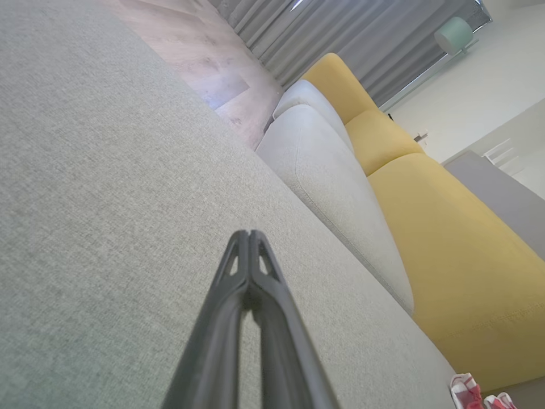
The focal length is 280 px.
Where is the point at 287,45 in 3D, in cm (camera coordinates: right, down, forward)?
(16.7, -183.9, 330.3)

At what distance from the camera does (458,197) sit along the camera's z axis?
3.713 feet

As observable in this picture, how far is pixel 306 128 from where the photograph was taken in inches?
42.10

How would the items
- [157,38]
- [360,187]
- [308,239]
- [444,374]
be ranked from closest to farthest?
[308,239] < [444,374] < [360,187] < [157,38]

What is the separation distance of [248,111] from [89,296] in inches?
72.26

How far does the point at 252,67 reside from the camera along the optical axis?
277.1 cm

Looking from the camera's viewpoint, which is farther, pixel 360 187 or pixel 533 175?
pixel 533 175

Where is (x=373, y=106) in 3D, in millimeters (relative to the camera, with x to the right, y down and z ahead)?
(930, -911, 2712)

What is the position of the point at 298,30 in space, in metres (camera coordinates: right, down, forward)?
(0.285, -1.958, 3.225)

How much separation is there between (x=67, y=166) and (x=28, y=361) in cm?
10.4

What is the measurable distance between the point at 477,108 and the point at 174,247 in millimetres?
2469

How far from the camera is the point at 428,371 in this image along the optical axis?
412mm

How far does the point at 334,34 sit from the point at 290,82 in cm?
67.6

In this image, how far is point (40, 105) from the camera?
0.161 m

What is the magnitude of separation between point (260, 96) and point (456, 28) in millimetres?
1934

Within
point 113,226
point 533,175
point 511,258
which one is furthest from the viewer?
point 533,175

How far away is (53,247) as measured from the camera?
0.403 feet

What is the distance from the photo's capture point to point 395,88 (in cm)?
341.5

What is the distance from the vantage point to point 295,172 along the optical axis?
0.674 m

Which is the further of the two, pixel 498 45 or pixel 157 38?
pixel 498 45

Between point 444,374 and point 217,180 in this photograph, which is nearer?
point 217,180

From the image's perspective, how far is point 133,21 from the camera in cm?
127.8

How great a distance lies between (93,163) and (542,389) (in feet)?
3.836
